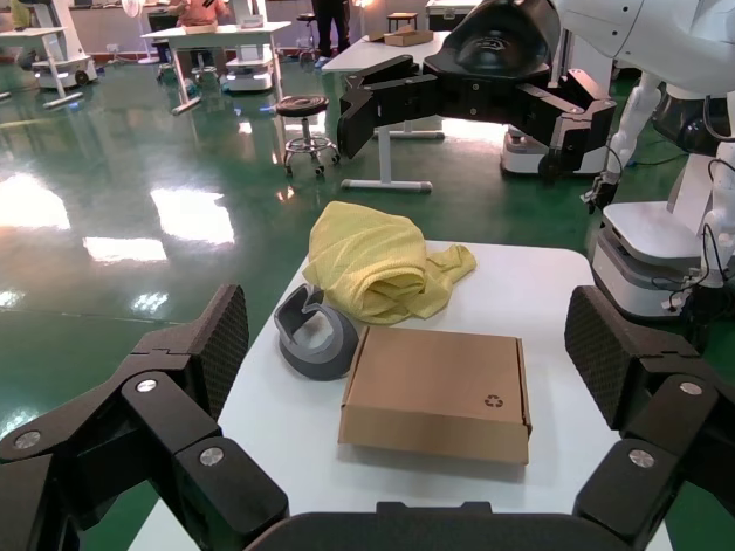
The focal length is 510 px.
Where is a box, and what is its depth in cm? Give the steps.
Location: (437, 395)
Edges: (348, 382), (527, 401)
Span in the image = sqrt((527 - 348)^2 + (401 - 382)^2) = 180 px
True span ≈ 23.4 cm
Depth = focal length * true span / span in the image = 510 * 23.4 / 180 = 66.3 cm
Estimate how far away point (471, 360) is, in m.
0.716
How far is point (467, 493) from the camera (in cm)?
61.5
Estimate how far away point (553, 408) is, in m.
0.727
